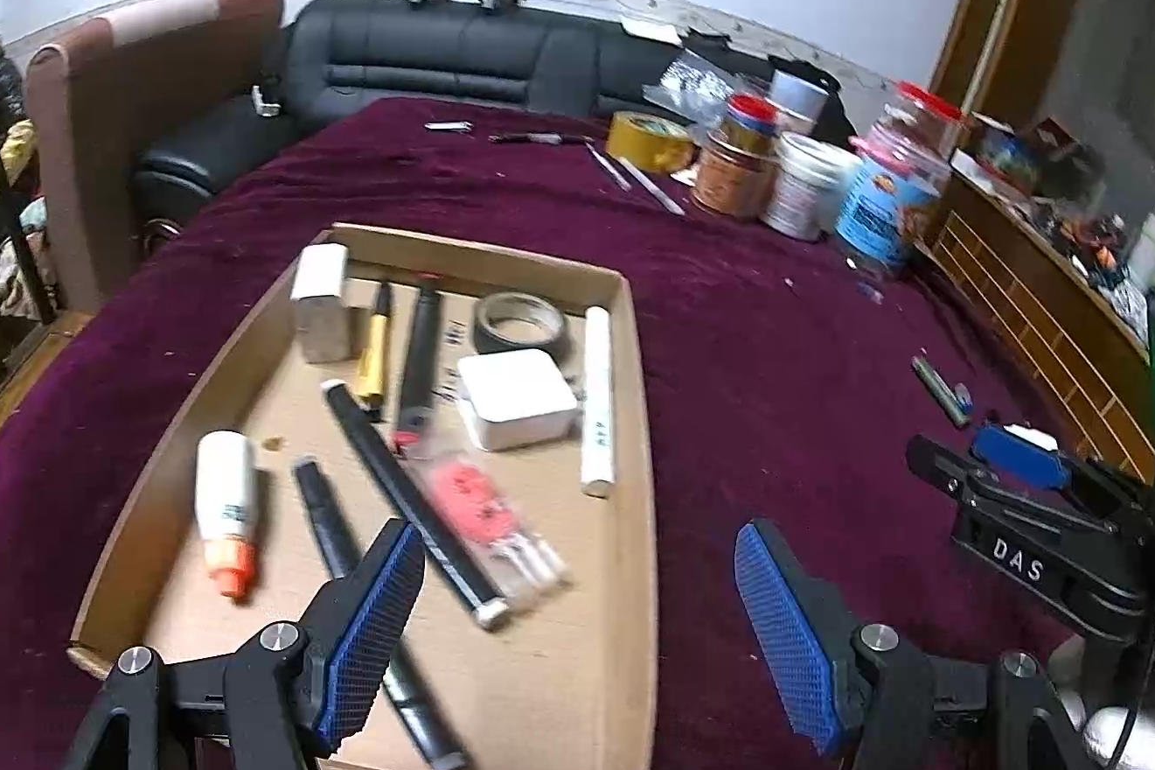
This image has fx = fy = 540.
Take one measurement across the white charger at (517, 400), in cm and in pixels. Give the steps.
Physical size ≈ 5.1 cm
Edges: (509, 351), (525, 447)
Size in the image = √((525 - 509)² + (447 - 351)²) = 97 px
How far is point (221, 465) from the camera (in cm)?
18.6
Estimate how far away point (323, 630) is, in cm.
7.5
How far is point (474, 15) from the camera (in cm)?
121.9
